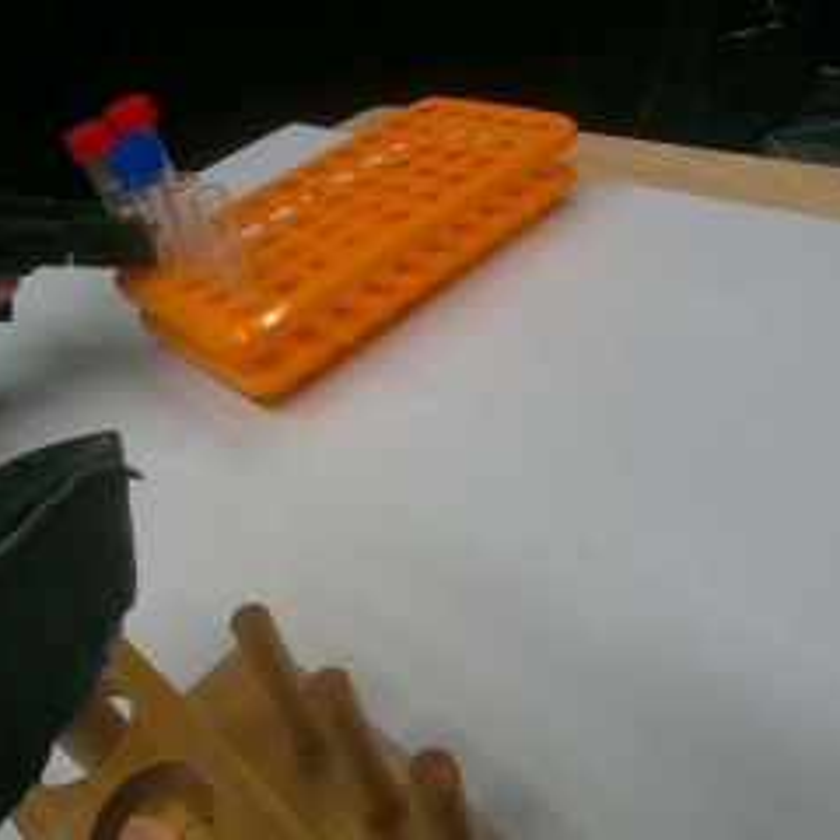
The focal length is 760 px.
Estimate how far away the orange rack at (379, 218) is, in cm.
41.6
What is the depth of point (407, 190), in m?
0.396
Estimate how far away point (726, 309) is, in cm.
34.5
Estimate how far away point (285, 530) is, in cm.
29.7
